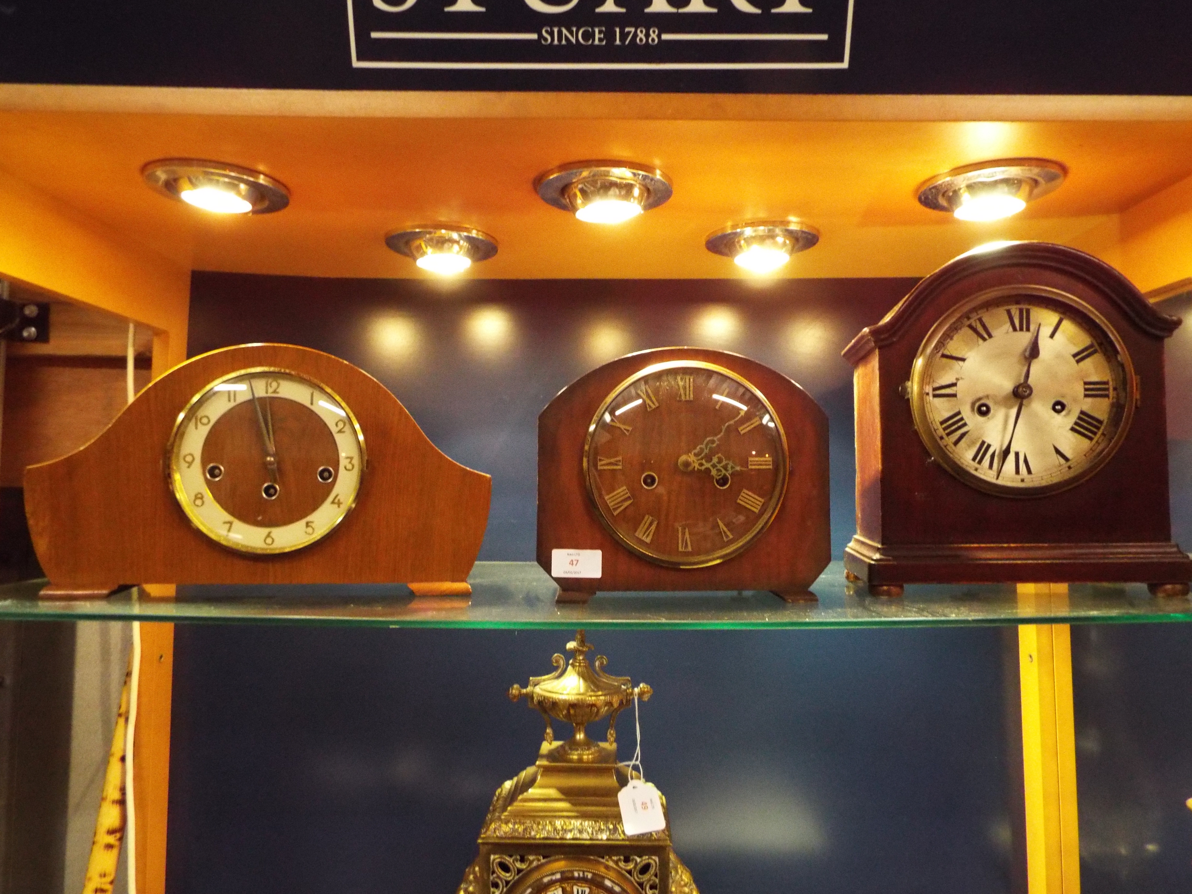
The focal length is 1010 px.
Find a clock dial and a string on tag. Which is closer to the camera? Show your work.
Clock dial: pixel (1023, 391), depth: about 78.9 cm
String on tag: pixel (638, 749), depth: about 93.7 cm
Compare the depths: 78.9 < 93.7
Closer to the camera: clock dial
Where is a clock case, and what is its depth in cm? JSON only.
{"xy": [161, 545], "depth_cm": 77.8}
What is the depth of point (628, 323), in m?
1.062
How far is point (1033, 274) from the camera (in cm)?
79.8
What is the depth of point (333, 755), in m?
1.032
